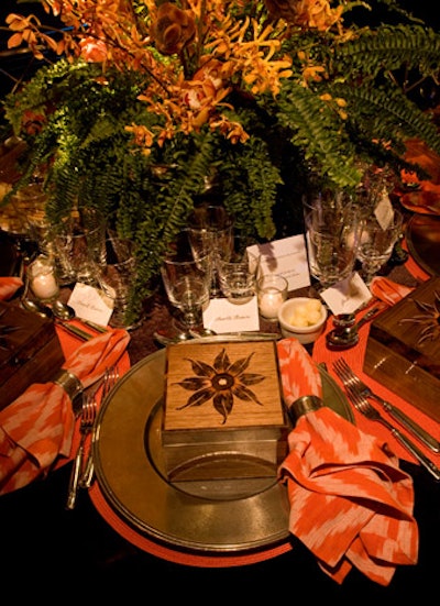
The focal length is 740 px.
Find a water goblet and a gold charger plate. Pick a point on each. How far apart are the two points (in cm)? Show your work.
Water goblet: at (331, 237), depth ~ 109.6 cm
Gold charger plate: at (188, 499), depth ~ 85.4 cm
Difference across the image ~ 38.0 cm
Depth difference = 109.6 - 85.4 = 24.2 cm
Total distance = sqrt(difference across the image**2 + depth difference**2) = sqrt(38.0**2 + 24.2**2) = 45.1 cm
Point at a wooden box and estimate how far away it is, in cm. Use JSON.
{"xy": [222, 411], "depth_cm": 83.5}
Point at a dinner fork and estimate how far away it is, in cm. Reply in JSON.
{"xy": [106, 392], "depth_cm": 99.1}
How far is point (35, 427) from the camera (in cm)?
92.0
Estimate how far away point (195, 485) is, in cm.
87.5
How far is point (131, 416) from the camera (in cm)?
93.6
